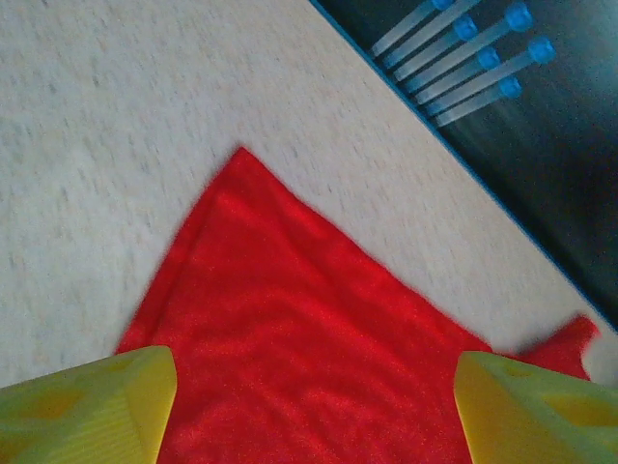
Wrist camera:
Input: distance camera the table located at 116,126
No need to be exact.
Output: 256 millimeters
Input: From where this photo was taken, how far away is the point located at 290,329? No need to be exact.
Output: 302 millimeters
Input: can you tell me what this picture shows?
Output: a red cloth lies on a pale speckled surface between two yellow-green gripper fingers, with some clear tubes with blue ends on a dark area in the corner.
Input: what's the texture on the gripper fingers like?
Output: they have fine ridges running across them.
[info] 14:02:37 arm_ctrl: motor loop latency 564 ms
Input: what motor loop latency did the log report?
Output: the log reported a motor loop latency of 564 ms.
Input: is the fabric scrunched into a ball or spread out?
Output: mostly spread out
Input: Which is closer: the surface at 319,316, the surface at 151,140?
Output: the surface at 151,140
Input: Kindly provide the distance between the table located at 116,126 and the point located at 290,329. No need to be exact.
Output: 196 millimeters
